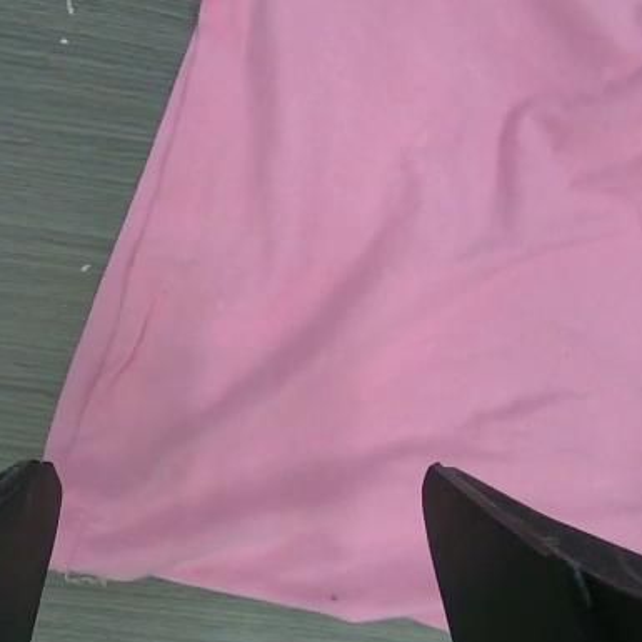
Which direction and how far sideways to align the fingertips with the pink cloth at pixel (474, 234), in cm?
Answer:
Best guess: 10.4 centimeters to the right.
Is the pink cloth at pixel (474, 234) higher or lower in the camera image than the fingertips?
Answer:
In the camera image, the pink cloth at pixel (474, 234) appears higher than the fingertips.
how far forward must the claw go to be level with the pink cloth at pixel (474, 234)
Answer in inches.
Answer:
Estimated 6.5 inches.
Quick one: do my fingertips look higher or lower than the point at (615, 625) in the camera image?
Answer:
In the camera image, the fingertips appear higher than the point at (615, 625).
